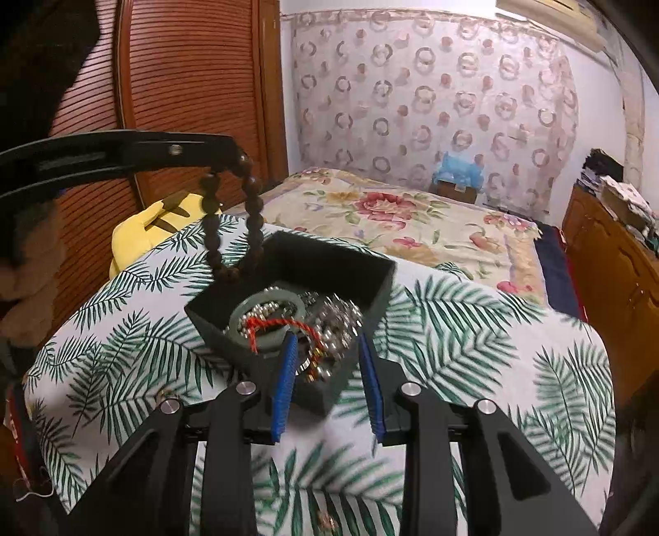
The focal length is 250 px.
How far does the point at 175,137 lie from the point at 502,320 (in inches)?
12.13

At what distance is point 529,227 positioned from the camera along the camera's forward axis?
955 mm

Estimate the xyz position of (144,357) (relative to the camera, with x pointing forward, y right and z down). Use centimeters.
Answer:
(20.1, -18.9, 8.1)

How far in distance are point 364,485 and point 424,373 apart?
103 mm

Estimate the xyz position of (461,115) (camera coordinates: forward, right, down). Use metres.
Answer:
(1.387, 0.977, -1.193)

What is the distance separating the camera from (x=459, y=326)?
0.726 feet

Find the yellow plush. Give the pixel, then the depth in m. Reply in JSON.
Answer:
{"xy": [164, 223], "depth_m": 0.593}

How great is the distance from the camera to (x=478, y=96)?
122.6 cm

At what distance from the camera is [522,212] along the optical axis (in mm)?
1506

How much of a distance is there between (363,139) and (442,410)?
2.143 m

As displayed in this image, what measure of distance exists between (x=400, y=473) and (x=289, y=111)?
2.407 meters

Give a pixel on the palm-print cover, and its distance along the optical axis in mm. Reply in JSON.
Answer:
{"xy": [474, 337], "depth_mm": 210}

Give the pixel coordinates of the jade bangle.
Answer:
(267,317)

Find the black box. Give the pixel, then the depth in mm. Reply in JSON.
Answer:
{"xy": [287, 263], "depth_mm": 267}

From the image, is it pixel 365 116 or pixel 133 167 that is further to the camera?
pixel 365 116

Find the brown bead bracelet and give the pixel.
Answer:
[232,223]

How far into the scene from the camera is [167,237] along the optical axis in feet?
1.899

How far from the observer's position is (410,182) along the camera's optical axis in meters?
1.893

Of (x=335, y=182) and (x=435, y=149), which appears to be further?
(x=435, y=149)

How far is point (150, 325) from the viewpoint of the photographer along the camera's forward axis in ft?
0.766

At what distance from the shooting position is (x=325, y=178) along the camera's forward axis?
1297 millimetres

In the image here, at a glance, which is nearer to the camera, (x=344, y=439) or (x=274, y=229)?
(x=344, y=439)
